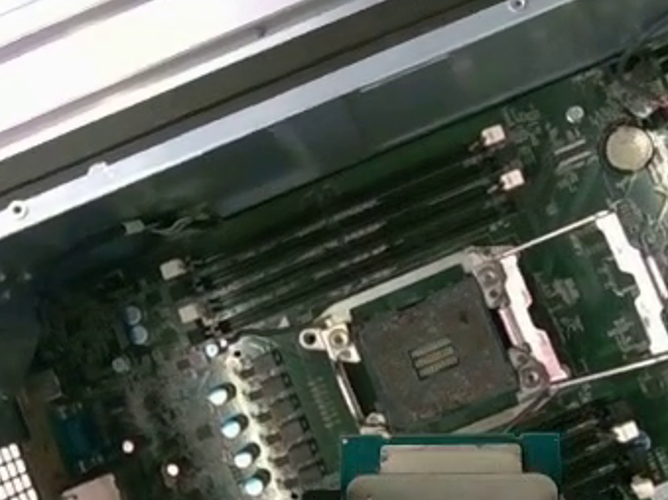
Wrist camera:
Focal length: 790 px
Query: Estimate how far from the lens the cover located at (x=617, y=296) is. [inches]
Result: Roughly 13.1 inches.
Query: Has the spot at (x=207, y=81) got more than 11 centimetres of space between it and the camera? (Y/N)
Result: Y.
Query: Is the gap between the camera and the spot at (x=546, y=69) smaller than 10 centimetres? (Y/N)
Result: N.
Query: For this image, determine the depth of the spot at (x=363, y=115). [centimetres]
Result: Its depth is about 27.1 centimetres.
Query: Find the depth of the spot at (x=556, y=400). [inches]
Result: Around 13.1 inches.
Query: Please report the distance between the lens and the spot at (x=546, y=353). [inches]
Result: Looks like 12.7 inches.
